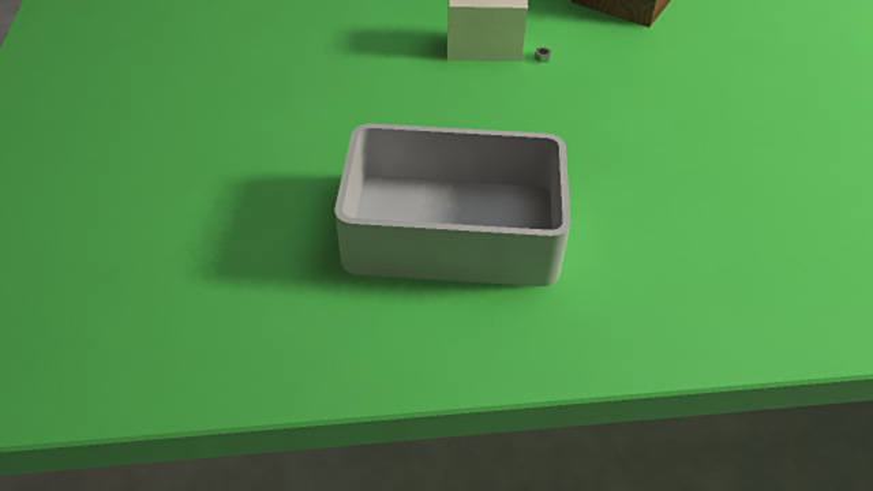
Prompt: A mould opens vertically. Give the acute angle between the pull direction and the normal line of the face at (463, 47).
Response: Around 90 degrees

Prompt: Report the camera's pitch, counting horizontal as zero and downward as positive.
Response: Around 48 degrees

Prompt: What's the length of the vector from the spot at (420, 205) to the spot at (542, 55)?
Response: Around 7.8 inches

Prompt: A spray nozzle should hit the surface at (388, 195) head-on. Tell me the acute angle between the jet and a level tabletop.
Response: Around 90 degrees

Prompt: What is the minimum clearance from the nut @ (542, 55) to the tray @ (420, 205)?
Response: Around 5.8 inches

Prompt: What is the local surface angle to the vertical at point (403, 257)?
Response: Around 0 degrees

